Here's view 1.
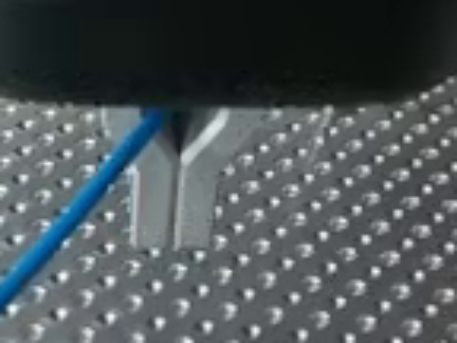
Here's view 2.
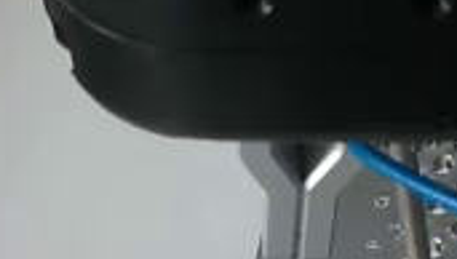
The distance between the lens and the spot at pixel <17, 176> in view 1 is 43.7 cm.
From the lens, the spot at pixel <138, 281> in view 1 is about 40.4 cm away.
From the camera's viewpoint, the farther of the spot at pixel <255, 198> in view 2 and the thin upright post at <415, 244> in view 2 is the spot at pixel <255, 198> in view 2.
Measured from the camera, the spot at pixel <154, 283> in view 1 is 40.6 cm away.
